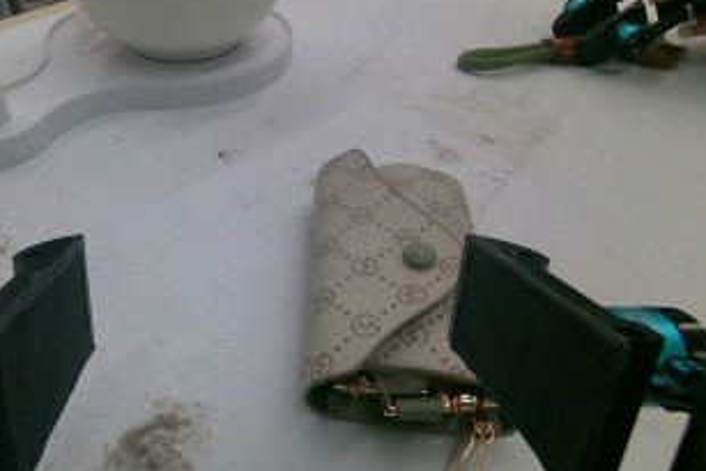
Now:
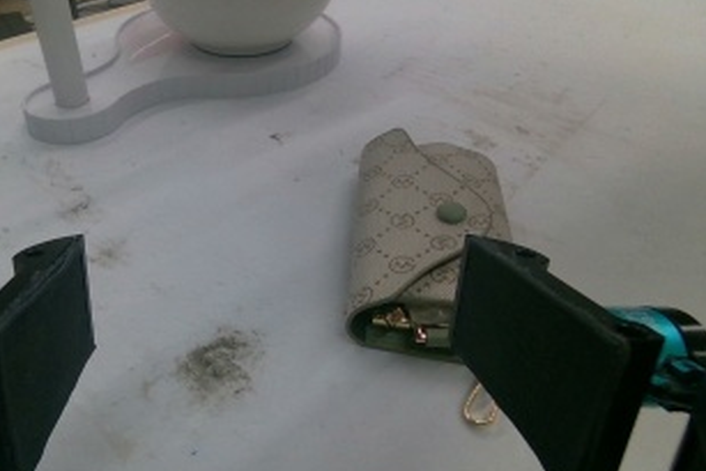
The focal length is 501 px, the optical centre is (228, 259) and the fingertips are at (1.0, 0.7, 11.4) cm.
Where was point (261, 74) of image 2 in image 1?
[206, 81]
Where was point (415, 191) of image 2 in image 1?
[377, 228]
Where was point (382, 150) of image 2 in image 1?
[340, 175]
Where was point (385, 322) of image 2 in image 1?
[348, 389]
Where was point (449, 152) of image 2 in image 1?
[413, 175]
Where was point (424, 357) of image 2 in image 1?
[394, 429]
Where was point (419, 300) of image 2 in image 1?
[387, 367]
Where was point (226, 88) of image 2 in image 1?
[168, 98]
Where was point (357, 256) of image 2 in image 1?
[314, 310]
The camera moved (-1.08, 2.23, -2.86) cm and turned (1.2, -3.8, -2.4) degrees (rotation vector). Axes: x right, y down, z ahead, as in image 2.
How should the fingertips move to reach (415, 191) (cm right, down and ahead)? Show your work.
Same point in image 1: (377, 228)
Lens distortion: small
Without the rotation = (377, 228) rotated by (-1.2, 3.8, 2.4) degrees = (415, 245)
Parallax in y = 245 - 191 = 54 px
Pixels from centre = 245 - 259 = -14 px
Depth = (focal length · move down - pixels from centre · move ahead) / parallax = (501 · 2.23 - (-14) · (-2.86)) / 54 = (1117.23 - 40.04) / 54 = 1077.19 / 54 = 19.9 cm
Right of the camera = (x - centre x) · depth / focal length = (415 - 228) · 19.9 / 501 = 7.4 cm
Down from the camera = (y - centre y) · depth / focal length = (191 - 259) · 19.9 / 501 = -2.7 cm
Offset = (right, down, depth) - fingertips = (7.4, -2.7, 19.9) - (1.0, 0.7, 11.4) = (6.4, -3.4, 8.5) cm
Between the fingers? no
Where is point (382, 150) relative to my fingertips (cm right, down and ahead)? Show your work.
Same point in image 1: (340, 175)
Lens distortion: small
Without the rotation = (340, 175) rotated by (-1.2, 3.8, 2.4) degrees = (378, 190)
Parallax in y = 190 - 150 = 40 px
Pixels from centre = 190 - 259 = -69 px
Depth = (focal length · move down - pixels from centre · move ahead) / parallax = (501 · 2.23 - (-69) · (-2.86)) / 40 = (1117.23 - 197.34) / 40 = 919.89 / 40 = 23.0 cm
Right of the camera = (x - centre x) · depth / focal length = (382 - 228) · 23.0 / 501 = 7.1 cm
Down from the camera = (y - centre y) · depth / focal length = (150 - 259) · 23.0 / 501 = -5.0 cm
Offset = (right, down, depth) - fingertips = (7.1, -5.0, 23.0) - (1.0, 0.7, 11.4) = (6.1, -5.7, 11.6) cm
Between the fingers? no
